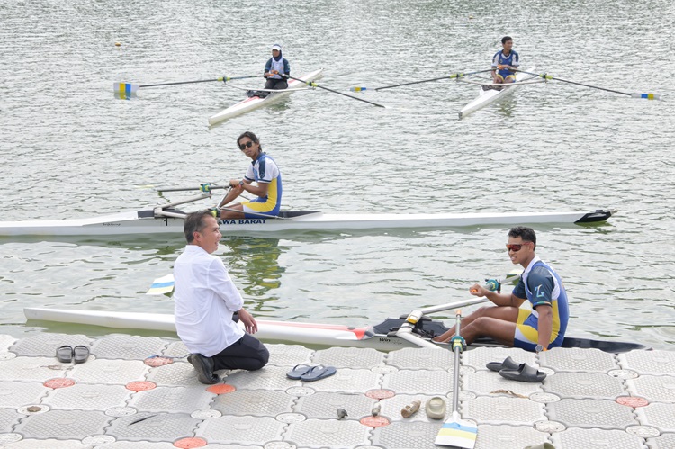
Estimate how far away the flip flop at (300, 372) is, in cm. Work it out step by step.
Opposite edges: (286, 376), (315, 367)
Physical size: about 27.0 cm
Apparent size = sqrt((315 - 286)^2 + (376 - 367)^2) = 30 px
Focal length: about 1710 px
Distance = focal length * physical size / apparent size = 1710 * 27.0 / 30 = 1539.0 cm
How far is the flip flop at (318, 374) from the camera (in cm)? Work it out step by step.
Opposite edges: (300, 379), (336, 369)
Physical size: about 33.0 cm
Apparent size = sqrt((336 - 300)^2 + (379 - 369)^2) = 37 px
Distance = focal length * physical size / apparent size = 1710 * 33.0 / 37 = 1525.1 cm
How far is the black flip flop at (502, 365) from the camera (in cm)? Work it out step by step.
Opposite edges: (486, 366), (520, 364)
Physical size: about 30.2 cm
Apparent size = sqrt((520 - 486)^2 + (366 - 364)^2) = 34 px
Distance = focal length * physical size / apparent size = 1710 * 30.2 / 34 = 1518.9 cm
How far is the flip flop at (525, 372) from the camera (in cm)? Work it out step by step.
Opposite edges: (499, 371), (546, 377)
Physical size: about 39.7 cm
Apparent size = sqrt((546 - 499)^2 + (377 - 371)^2) = 47 px
Distance = focal length * physical size / apparent size = 1710 * 39.7 / 47 = 1444.4 cm
